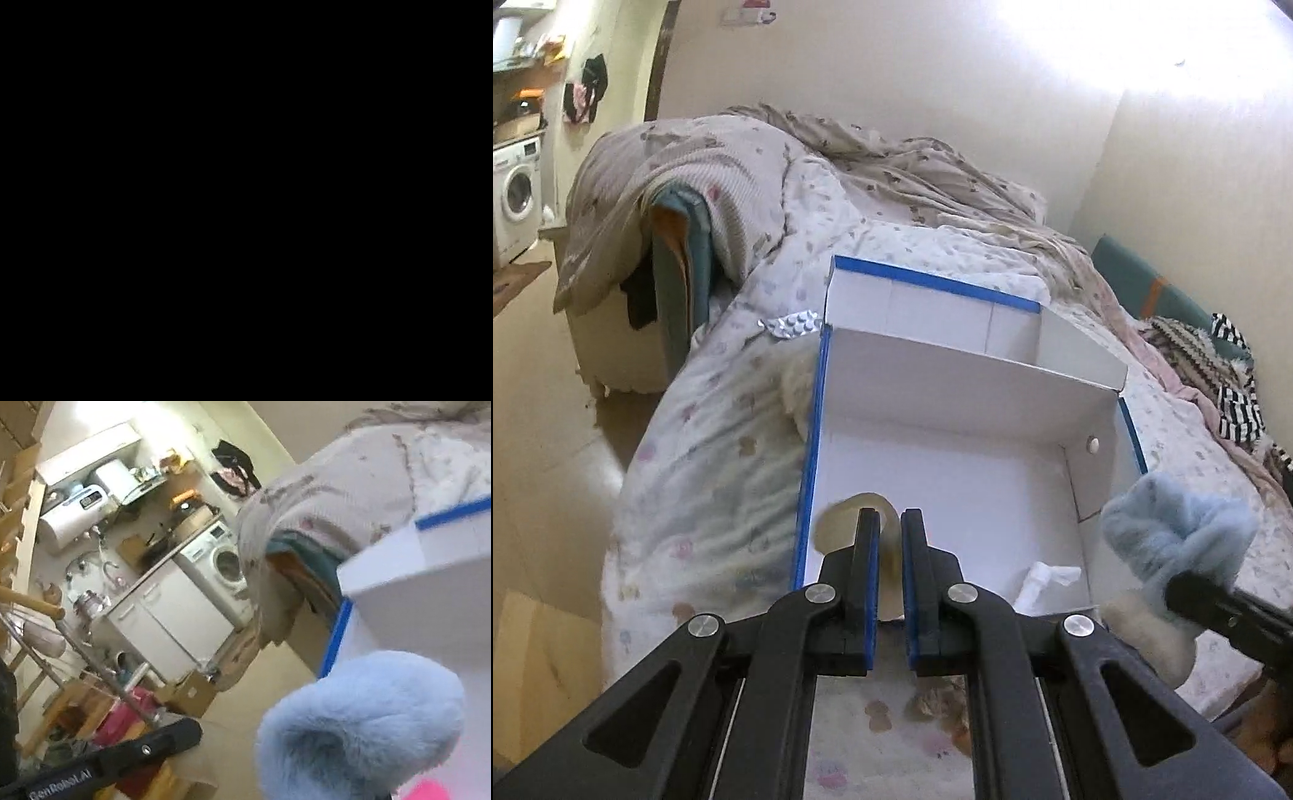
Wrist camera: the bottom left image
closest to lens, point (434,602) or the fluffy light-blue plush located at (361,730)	the fluffy light-blue plush located at (361,730)
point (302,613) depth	108.0 cm
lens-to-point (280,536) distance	69.9 cm
